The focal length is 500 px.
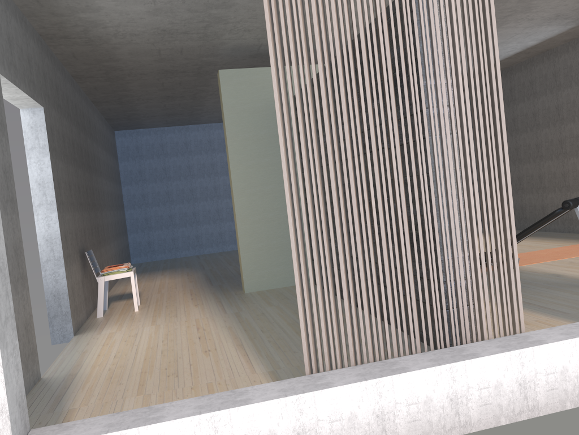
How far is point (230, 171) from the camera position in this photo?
564 centimetres

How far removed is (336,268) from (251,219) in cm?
355

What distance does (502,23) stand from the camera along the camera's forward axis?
5.91m

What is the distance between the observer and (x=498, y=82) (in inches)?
93.3

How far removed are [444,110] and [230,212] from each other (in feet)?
28.9

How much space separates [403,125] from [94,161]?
5.78m

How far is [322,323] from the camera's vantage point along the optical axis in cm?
219

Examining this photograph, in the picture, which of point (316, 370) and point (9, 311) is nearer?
point (9, 311)

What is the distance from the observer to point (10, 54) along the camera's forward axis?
3.62m

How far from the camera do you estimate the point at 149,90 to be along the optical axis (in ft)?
23.7

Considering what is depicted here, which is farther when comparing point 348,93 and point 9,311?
point 348,93

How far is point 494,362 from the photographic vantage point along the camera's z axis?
2148mm

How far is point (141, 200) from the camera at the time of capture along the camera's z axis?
1047 cm

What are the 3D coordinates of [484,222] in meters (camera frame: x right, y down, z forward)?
(0.92, 0.02, 2.38)

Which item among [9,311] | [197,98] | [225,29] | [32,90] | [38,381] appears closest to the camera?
[9,311]

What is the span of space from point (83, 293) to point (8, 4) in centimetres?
279

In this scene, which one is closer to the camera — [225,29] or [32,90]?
[32,90]

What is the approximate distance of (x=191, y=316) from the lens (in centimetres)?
479

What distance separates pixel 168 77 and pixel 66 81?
4.43 feet

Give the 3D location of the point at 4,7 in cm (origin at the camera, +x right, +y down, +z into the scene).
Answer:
(-206, -151, 362)

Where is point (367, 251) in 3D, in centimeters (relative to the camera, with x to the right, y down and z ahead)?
(35, 15, 225)

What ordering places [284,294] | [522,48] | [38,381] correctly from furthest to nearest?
[522,48], [284,294], [38,381]

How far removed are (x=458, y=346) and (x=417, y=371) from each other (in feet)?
1.14
